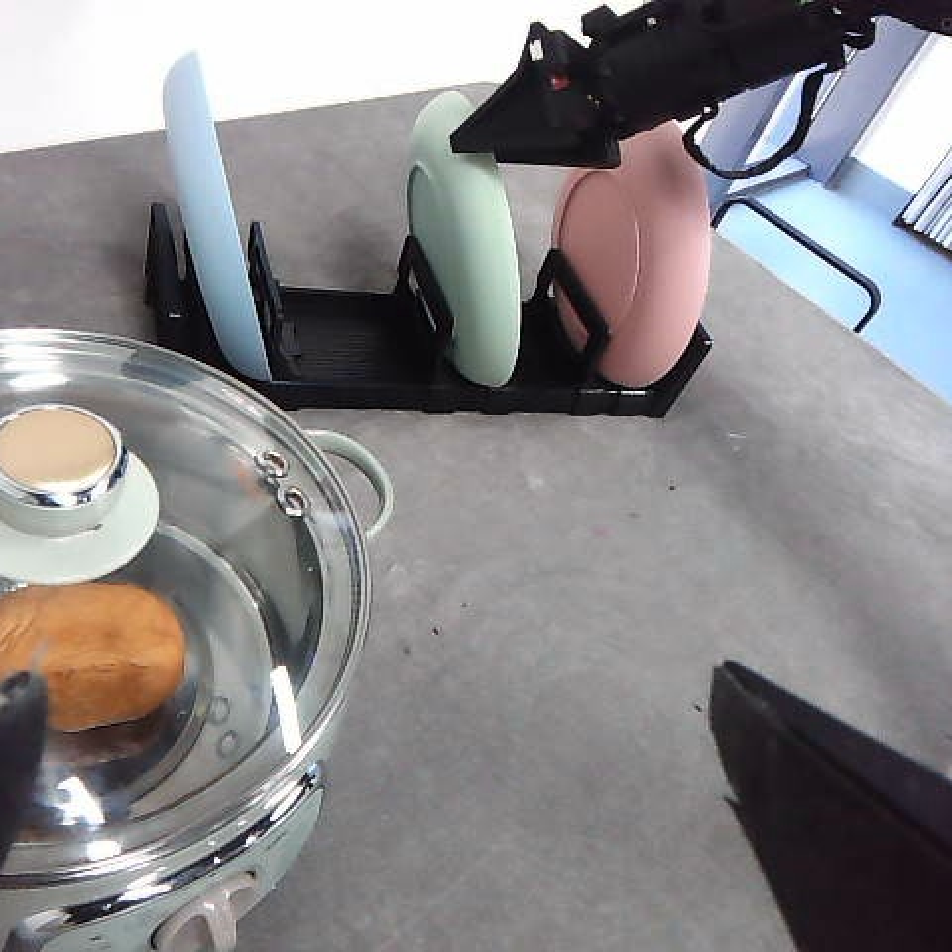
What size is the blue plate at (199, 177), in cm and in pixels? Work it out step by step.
Real span ≈ 17.7 cm
Opposite edges: (174, 66), (245, 373)
Span in pixels = √((245 - 174)² + (373 - 66)²) = 315 px
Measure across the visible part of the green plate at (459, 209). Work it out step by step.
Real span ≈ 19.3 cm
Opposite edges: (435, 100), (492, 386)
Span in pixels = √((492 - 435)² + (386 - 100)²) = 292 px
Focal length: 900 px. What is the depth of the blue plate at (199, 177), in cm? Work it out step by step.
Distance = focal length · real span / span in pixels = 900 · 17.7 / 315 = 50.6 cm
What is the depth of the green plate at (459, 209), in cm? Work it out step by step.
Distance = focal length · real span / span in pixels = 900 · 19.3 / 292 = 59.5 cm
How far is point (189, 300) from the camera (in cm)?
59.6
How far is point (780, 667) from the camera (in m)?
0.590
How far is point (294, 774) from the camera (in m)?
0.320
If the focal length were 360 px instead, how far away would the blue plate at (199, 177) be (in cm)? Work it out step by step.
Distance = focal length · real span / span in pixels = 360 · 17.7 / 315 = 20.2 cm
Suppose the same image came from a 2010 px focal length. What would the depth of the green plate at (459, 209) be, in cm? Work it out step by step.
Distance = focal length · real span / span in pixels = 2010 · 19.3 / 292 = 132.9 cm
